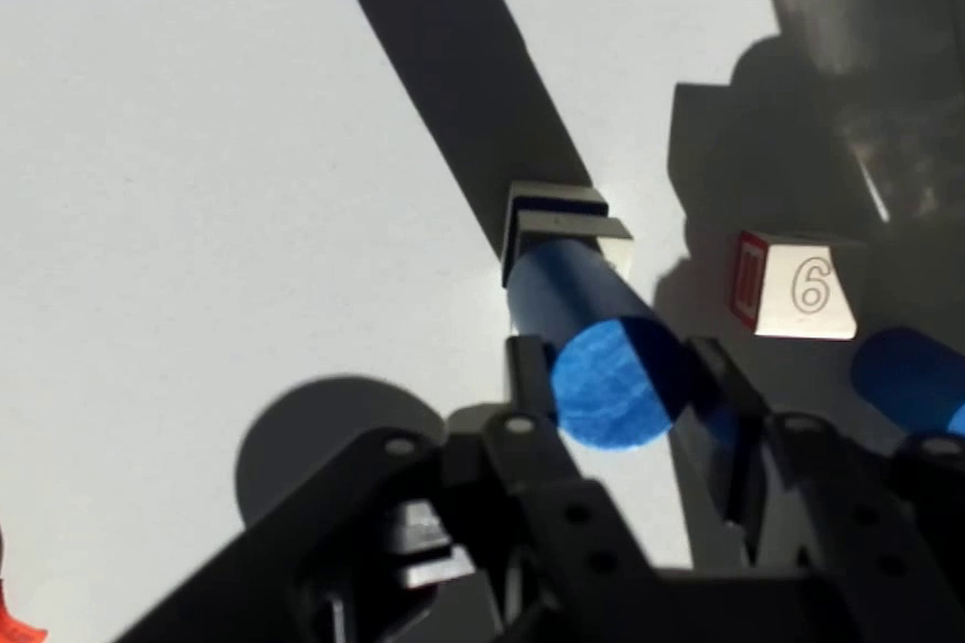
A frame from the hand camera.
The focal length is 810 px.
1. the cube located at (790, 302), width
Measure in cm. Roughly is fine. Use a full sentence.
Side to side, the width of the cube located at (790, 302) is about 3 cm.
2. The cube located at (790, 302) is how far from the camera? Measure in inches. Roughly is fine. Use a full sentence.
The cube located at (790, 302) is at a depth of 10 in.
